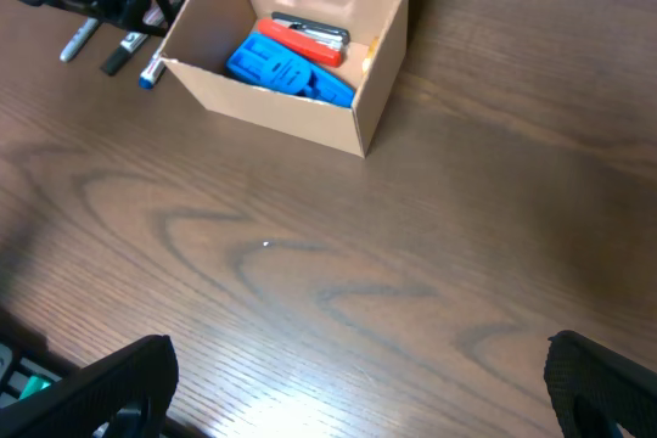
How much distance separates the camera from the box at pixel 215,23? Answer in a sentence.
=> Along the camera's viewing axis, the box at pixel 215,23 is 406 millimetres out.
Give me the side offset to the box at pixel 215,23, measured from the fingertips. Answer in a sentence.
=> Taken left-right from the claw, the box at pixel 215,23 is located 148 millimetres left.
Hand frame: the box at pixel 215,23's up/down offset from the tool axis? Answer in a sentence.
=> Seen from the wrist camera, the box at pixel 215,23 sits off the gripper axis vertically, at 85 millimetres up.
